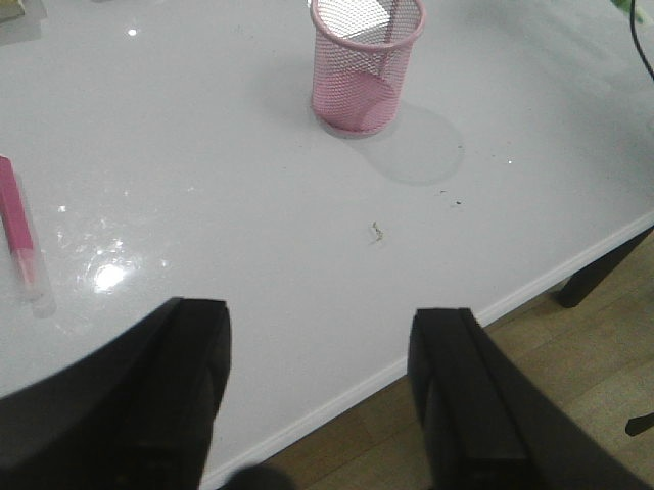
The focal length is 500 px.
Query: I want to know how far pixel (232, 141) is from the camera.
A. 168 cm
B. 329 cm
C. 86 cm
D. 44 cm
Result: D
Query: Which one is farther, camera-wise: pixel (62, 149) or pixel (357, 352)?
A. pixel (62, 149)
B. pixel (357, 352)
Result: A
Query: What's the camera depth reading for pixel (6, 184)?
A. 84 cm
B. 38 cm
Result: B
